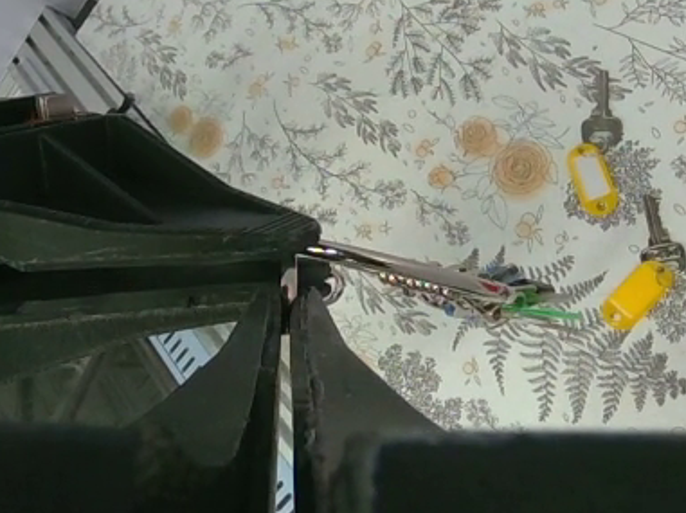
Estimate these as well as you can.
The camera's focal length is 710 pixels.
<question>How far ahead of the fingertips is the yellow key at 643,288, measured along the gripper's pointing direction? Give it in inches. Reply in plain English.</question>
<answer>Around 6.0 inches to go.</answer>
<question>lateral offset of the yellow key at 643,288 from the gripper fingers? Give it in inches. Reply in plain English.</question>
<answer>Approximately 8.3 inches to the right.</answer>
